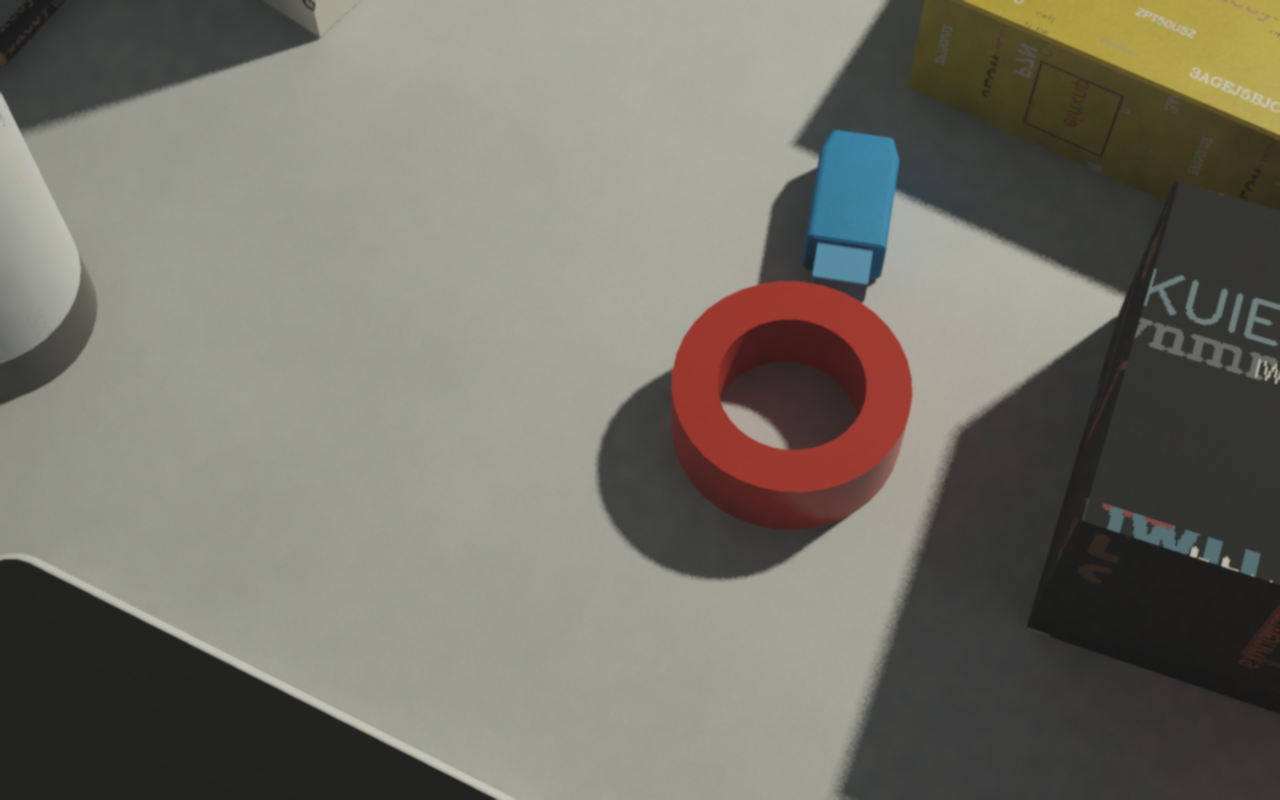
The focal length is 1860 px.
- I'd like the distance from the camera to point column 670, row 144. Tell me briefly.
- That's 452 millimetres.
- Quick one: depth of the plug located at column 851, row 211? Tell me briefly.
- The camera is 425 millimetres from the plug located at column 851, row 211.
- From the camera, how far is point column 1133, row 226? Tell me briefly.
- Depth: 440 millimetres.
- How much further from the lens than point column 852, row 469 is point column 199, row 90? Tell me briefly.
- Roughly 72 millimetres.
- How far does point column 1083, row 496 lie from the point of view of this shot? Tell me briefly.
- The camera is 350 millimetres from point column 1083, row 496.
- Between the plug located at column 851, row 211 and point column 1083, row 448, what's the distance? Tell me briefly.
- I get 76 millimetres.
